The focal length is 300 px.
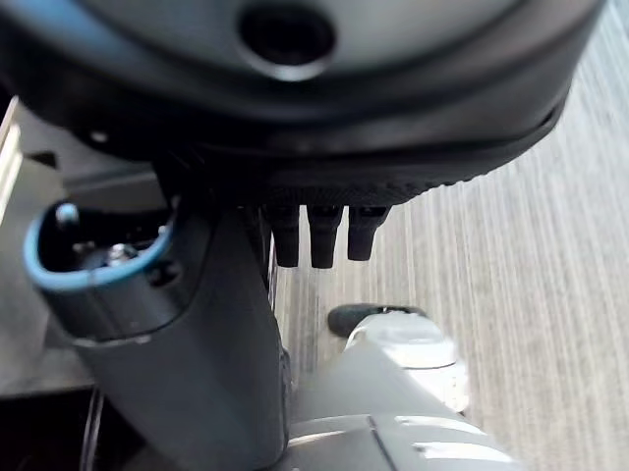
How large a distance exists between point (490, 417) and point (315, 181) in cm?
57.0

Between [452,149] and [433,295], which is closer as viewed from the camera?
[452,149]

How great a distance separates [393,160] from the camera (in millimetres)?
63

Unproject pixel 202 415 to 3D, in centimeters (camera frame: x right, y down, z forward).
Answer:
(-3.5, 5.4, 9.4)

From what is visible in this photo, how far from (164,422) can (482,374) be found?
0.54m

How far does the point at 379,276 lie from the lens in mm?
582

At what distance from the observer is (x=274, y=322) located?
0.12m

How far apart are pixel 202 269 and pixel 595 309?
699mm

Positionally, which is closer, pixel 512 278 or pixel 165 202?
pixel 165 202

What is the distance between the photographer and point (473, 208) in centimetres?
59.5

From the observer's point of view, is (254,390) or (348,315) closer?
(254,390)

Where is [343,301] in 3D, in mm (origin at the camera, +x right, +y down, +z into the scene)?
(59, 108, 580)

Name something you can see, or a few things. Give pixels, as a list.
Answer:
- grey floor [521, 255]

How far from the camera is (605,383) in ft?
1.58

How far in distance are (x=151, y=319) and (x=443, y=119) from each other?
7.0cm

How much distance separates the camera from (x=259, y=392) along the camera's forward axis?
112mm

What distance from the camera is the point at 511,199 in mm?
593

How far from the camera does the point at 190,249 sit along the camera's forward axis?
66 millimetres
